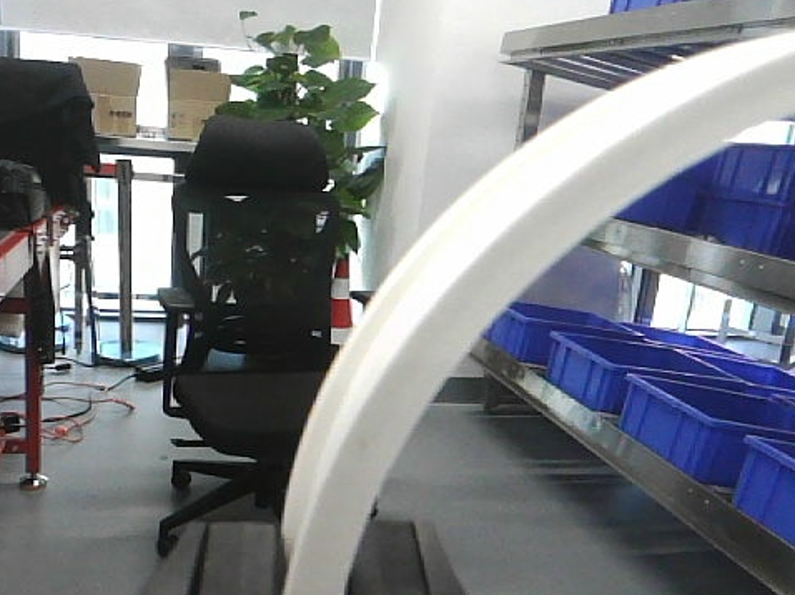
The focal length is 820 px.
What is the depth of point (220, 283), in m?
2.37
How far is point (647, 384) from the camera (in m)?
2.12
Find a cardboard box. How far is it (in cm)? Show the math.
Location: (197, 92)
Edge pixels: (168, 104), (220, 104)
Size in pixels = 220 − 168 = 52 px
True size ≈ 20.8 cm
Distance from the camera = focal length × true size ÷ size in pixels = 820 × 20.8 ÷ 52 = 328.0 cm
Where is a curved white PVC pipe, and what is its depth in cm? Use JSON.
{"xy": [533, 208], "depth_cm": 7.8}
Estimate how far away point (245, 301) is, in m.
2.39
